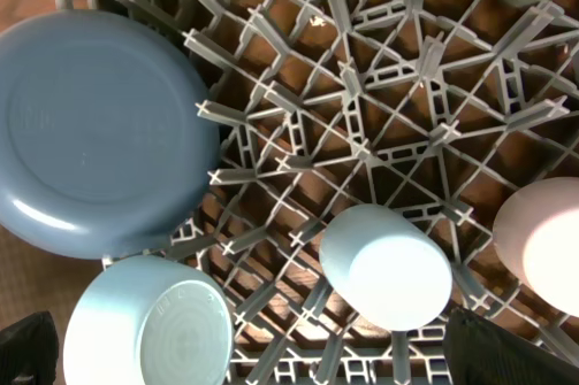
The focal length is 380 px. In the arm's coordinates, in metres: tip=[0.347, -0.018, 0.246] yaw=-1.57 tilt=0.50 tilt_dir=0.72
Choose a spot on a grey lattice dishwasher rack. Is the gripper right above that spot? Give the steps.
Grey lattice dishwasher rack: at (576, 93)
Going straight down, the gripper lands at: (336, 245)
Gap right in the picture ≈ 0.153 m
Gap up in the picture ≈ 0.105 m
Picture right, in the arm's axes = (cos(yaw), sin(yaw)) = (cos(-1.57), sin(-1.57)) = (0.001, -1.000)
Picture up, in the arm's axes = (-sin(yaw), cos(yaw)) = (1.000, 0.001)
Move = gap right × picture right + gap up × picture up = 0.153 × (0.001, -1.000) + 0.105 × (1.000, 0.001) = (0.105, -0.153) m
Target = tip + move = (0.347, -0.018) + (0.105, -0.153) = (0.452, -0.171) m
Distance to move = √(0.105² + (-0.153)²) = 0.186 m
Lined up (within 0.02 m)? 0.186 ≥ 0.02, so no
